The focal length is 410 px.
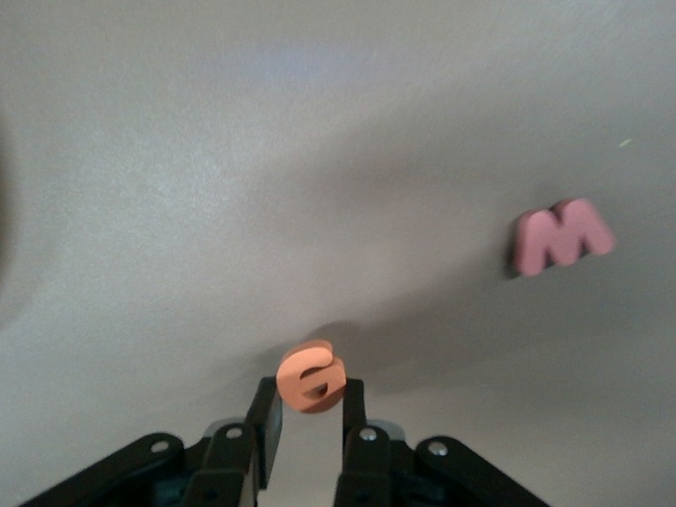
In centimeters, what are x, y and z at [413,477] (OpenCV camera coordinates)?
(1.9, 5.8, 10.6)

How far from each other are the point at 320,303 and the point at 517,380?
0.304ft

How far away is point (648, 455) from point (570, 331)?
7.2 centimetres

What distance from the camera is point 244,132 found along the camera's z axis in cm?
16.0

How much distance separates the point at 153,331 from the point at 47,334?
0.049 metres

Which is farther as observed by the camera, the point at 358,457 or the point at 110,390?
the point at 110,390

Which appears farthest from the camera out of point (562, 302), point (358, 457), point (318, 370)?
point (562, 302)

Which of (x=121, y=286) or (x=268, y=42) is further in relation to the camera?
(x=121, y=286)

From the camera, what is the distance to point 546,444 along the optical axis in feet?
0.603

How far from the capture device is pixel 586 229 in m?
0.156

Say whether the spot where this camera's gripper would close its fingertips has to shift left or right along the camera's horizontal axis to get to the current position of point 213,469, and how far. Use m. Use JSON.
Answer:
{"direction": "left", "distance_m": 0.020}

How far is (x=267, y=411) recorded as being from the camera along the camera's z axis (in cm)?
13.4

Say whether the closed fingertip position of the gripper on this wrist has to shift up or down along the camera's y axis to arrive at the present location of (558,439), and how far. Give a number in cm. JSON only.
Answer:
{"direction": "down", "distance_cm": 2.4}

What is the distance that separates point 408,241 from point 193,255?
0.293 feet

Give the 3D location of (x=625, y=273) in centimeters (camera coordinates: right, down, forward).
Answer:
(11.7, 0.7, 16.7)

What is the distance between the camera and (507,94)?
154 millimetres

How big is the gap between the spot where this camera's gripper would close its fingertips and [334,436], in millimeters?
34

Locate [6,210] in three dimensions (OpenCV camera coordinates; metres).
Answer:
(-0.141, -0.019, 0.170)

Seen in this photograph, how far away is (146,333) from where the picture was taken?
0.588 ft

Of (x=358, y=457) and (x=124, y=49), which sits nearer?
(x=358, y=457)

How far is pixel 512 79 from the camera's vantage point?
6.03 inches

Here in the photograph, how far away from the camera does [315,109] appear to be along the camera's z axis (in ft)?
0.517

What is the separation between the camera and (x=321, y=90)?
0.156 m

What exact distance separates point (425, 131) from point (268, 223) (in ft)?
0.236

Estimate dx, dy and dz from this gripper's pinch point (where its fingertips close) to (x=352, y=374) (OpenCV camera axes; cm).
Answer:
(1.6, -0.7, 1.6)

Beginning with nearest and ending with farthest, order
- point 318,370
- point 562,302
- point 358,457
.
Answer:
point 358,457 → point 318,370 → point 562,302

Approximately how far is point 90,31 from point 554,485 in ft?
0.906
